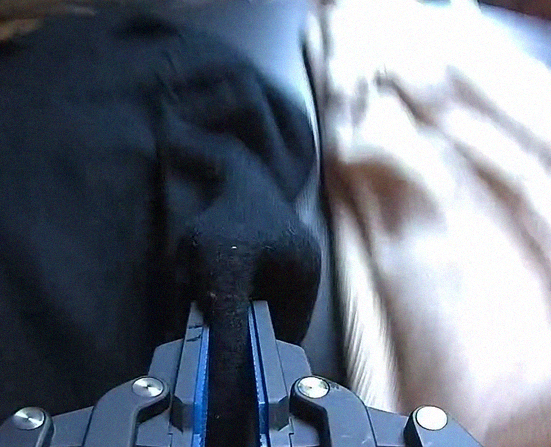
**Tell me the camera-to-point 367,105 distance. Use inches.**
about 10.7 inches

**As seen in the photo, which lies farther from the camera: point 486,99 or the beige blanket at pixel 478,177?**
point 486,99

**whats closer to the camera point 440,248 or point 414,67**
point 440,248

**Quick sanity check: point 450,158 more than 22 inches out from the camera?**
no

